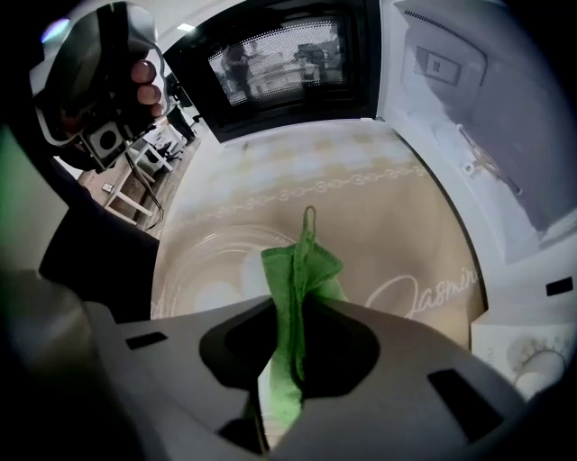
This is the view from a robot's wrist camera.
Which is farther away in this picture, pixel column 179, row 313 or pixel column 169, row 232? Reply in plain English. For pixel column 179, row 313 versus pixel column 169, row 232, the deeper object is pixel column 169, row 232.
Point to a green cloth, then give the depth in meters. column 298, row 271, 0.098 metres
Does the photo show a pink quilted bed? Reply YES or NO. NO.
